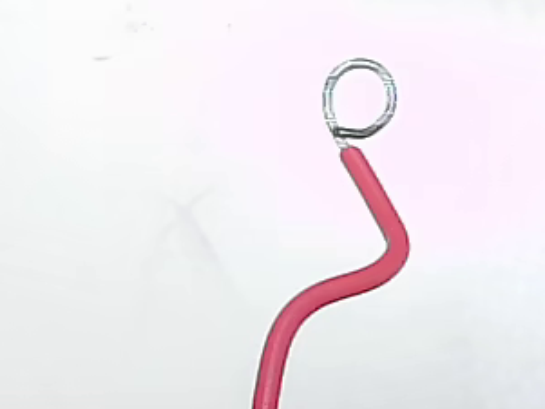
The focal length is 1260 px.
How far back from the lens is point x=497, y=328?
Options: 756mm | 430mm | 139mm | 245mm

245mm

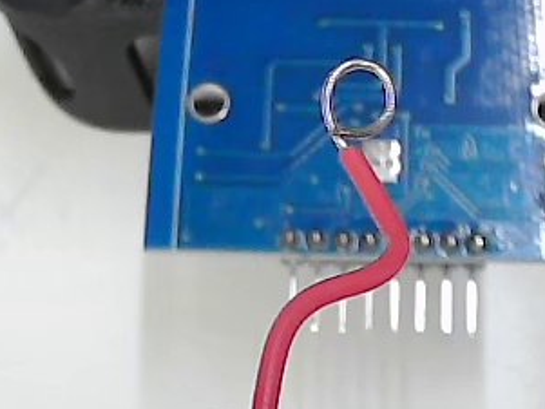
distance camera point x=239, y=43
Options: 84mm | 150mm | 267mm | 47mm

267mm

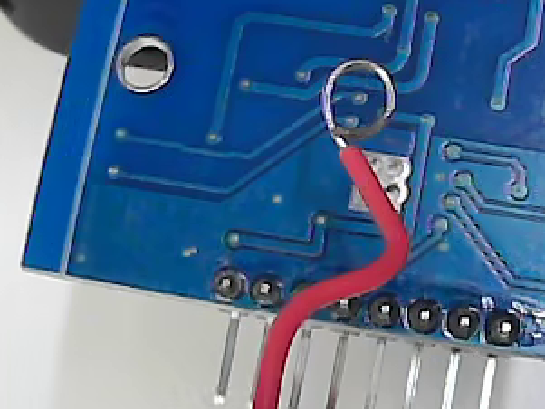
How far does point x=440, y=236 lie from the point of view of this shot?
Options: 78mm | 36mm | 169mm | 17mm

169mm

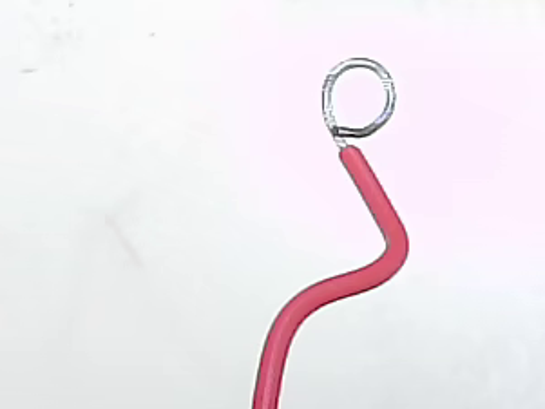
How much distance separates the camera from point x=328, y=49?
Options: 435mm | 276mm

276mm

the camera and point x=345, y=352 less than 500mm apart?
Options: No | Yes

Yes

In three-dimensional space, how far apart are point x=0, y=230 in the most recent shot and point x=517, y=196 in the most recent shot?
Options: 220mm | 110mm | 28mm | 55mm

110mm

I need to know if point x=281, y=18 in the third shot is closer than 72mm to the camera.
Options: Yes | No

No

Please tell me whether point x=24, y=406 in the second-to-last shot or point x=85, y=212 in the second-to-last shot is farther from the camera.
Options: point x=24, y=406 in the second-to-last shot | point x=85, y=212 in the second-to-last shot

point x=24, y=406 in the second-to-last shot

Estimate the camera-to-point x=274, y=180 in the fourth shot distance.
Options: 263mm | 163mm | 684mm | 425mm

263mm

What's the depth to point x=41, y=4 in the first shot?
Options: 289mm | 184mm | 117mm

289mm

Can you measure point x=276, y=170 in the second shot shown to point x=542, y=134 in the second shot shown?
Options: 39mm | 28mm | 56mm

56mm

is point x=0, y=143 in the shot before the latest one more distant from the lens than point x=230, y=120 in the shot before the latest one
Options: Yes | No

Yes

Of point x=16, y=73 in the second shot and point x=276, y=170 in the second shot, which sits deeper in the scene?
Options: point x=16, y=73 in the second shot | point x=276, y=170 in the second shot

point x=16, y=73 in the second shot

